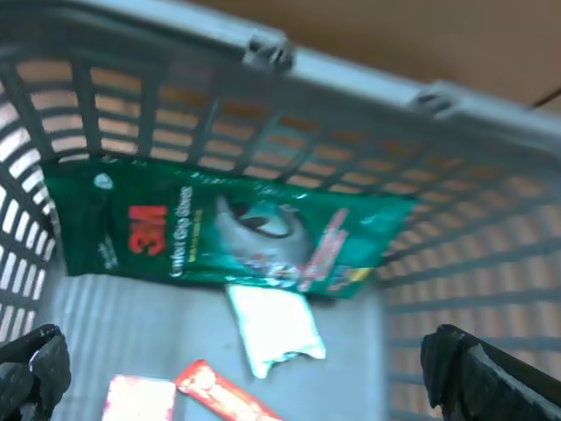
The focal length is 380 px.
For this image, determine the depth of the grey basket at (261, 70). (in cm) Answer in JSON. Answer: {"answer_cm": 19.6}
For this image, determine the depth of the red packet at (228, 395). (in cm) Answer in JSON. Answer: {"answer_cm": 35.3}
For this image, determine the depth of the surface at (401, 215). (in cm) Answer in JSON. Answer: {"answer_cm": 32.5}
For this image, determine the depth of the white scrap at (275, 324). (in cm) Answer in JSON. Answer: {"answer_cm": 36.9}
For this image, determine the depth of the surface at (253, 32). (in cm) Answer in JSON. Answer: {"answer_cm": 19.0}
